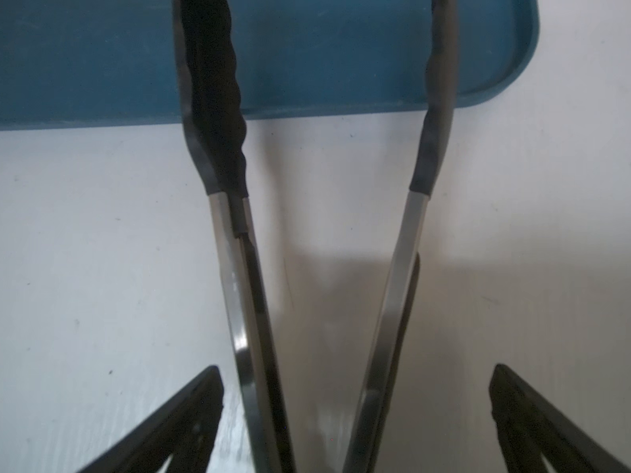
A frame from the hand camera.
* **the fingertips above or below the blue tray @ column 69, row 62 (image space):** Below
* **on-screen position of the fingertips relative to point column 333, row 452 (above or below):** Above
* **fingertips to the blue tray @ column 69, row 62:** Left 6.1 in, up 3.9 in, forward 4.1 in
